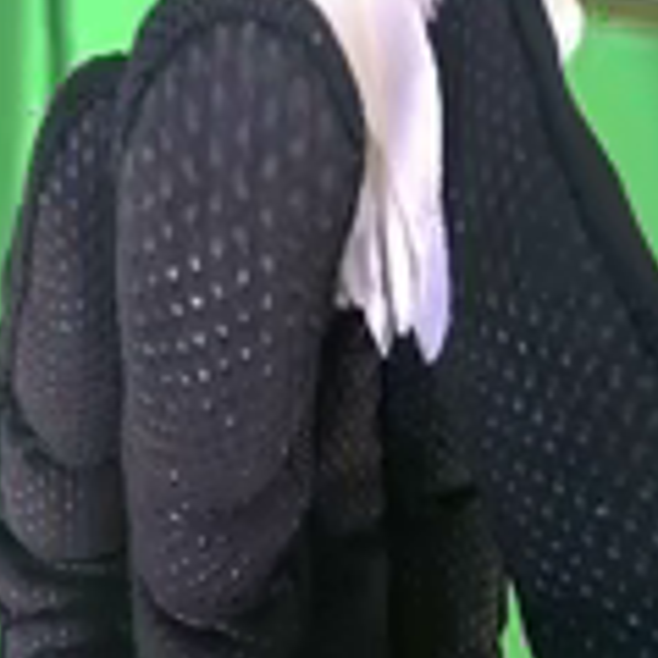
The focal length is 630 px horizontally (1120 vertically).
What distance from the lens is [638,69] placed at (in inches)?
46.85

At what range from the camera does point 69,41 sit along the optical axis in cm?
116.7

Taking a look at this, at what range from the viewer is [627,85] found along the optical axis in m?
1.190

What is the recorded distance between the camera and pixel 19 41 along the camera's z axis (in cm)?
117.2

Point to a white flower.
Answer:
(395,163)

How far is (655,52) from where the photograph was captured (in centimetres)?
119.1

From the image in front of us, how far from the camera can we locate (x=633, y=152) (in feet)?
3.945
